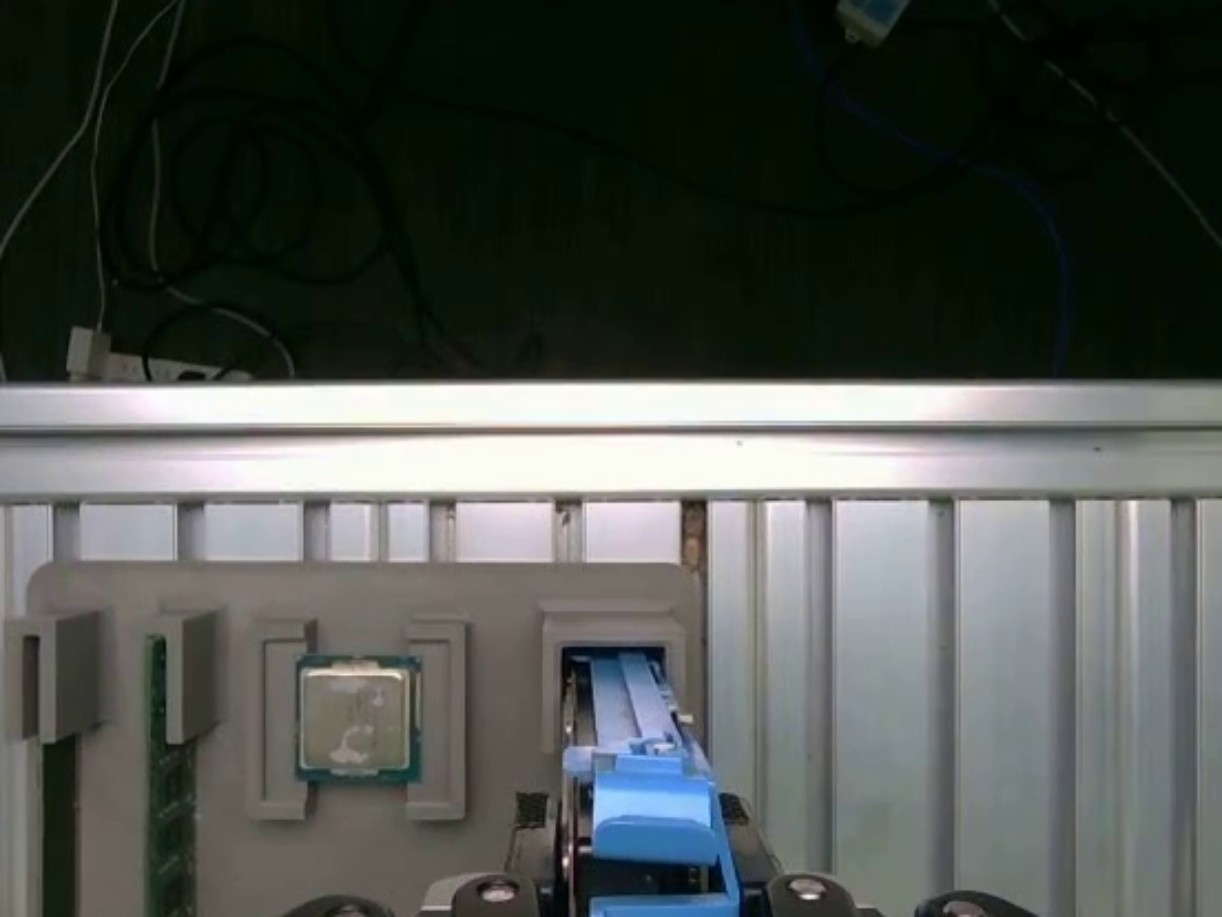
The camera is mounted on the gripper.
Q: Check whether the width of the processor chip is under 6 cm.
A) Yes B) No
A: A) Yes
